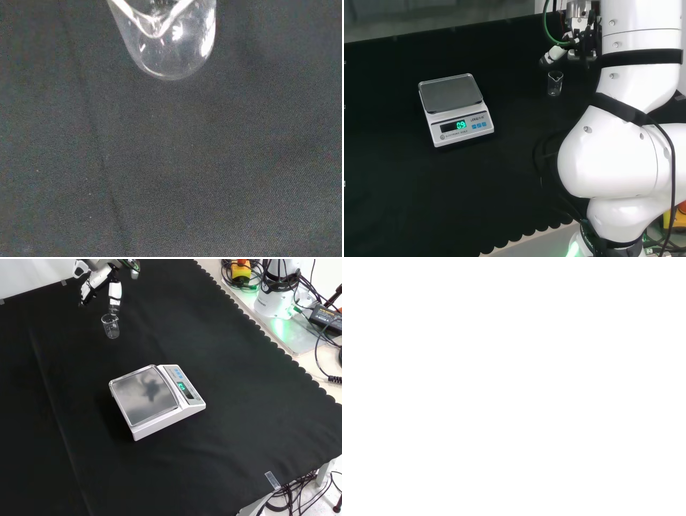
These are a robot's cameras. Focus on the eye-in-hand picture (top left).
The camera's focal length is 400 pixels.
(1) From the camera, how far is the surface at x=50, y=199?
a) 15.2 inches b) 8.9 inches
Solution: b)
(2) Range to the surface at x=102, y=75?
a) 9.6 inches b) 4.9 inches c) 2.5 inches
Solution: a)
(3) depth of the surface at x=10, y=207
a) 8.9 inches b) 12.6 inches
Solution: a)
(4) what depth is the surface at x=177, y=71 at
a) 14.1 inches b) 8.9 inches
Solution: b)
(5) What's the depth to the surface at x=222, y=169?
a) 36.7 inches b) 17.9 inches c) 8.7 inches
Solution: c)
(6) Give me the depth of the surface at x=137, y=121.
a) 15.2 inches b) 9.2 inches
Solution: b)
(7) what is distance between the surface at x=137, y=121 and the surface at x=129, y=206
a) 1.9 inches b) 0.9 inches
Solution: a)
